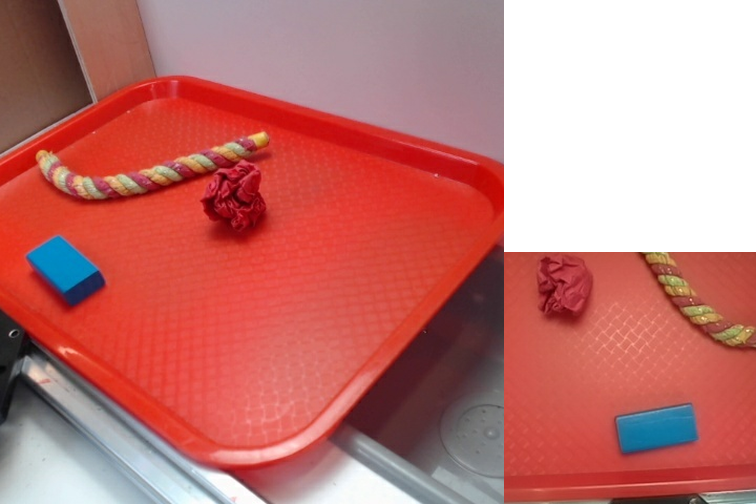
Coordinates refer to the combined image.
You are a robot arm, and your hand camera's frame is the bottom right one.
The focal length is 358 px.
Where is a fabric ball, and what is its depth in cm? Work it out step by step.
Position in the image: (565, 284)
Edges: (538, 286), (592, 286)
Size in the image = 592 − 538 = 54 px
Real size ≈ 4.0 cm
Distance = focal length × real size ÷ size in the image = 358 × 4.0 ÷ 54 = 26.5 cm
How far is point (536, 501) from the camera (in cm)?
27.6
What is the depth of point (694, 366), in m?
0.292
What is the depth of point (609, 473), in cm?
28.4
